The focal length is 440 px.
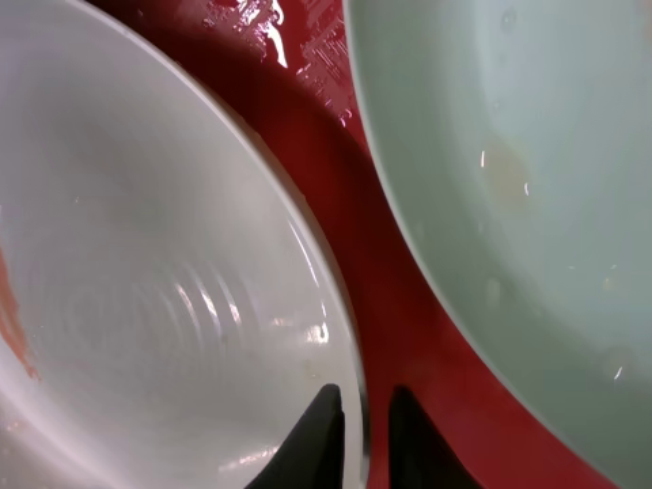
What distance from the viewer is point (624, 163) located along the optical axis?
7.1cm

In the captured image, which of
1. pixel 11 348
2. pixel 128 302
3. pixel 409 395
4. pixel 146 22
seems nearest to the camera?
pixel 409 395

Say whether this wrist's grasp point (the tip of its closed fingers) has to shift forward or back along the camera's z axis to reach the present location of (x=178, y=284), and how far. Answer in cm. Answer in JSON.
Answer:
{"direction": "forward", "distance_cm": 2.6}

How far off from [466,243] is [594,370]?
1.50 inches

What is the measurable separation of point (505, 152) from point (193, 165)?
6.9 cm

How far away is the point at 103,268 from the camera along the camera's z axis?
13.2cm

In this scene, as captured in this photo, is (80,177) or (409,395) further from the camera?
(80,177)

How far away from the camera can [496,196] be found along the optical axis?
79 mm

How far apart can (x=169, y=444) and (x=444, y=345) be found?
9.9cm

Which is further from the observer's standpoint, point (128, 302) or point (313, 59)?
point (128, 302)

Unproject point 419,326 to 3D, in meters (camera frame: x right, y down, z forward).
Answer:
(0.023, 0.020, 0.105)

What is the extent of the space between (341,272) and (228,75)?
0.052 metres

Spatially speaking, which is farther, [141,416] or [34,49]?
[141,416]

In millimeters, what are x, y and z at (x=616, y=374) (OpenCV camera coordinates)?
(58, 26, 83)

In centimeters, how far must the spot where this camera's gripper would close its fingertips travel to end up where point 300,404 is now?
2.8

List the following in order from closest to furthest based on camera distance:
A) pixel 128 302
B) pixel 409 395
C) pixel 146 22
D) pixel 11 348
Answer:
pixel 409 395 → pixel 146 22 → pixel 128 302 → pixel 11 348

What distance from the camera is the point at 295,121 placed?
0.099m

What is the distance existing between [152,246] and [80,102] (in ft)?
0.129

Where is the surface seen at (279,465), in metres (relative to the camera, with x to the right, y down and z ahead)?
(-0.006, 0.031, 0.062)

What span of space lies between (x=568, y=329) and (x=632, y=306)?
0.040ft

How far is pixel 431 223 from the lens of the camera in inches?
3.22

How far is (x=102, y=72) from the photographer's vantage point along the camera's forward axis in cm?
10.7

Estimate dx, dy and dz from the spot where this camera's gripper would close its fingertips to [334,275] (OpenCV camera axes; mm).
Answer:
(-6, -28, 6)

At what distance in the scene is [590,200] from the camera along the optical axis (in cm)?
7.5

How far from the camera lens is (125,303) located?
13.3 cm

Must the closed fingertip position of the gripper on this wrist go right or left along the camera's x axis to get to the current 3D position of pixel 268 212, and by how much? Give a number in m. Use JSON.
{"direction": "left", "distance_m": 0.021}

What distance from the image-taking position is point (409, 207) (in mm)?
82
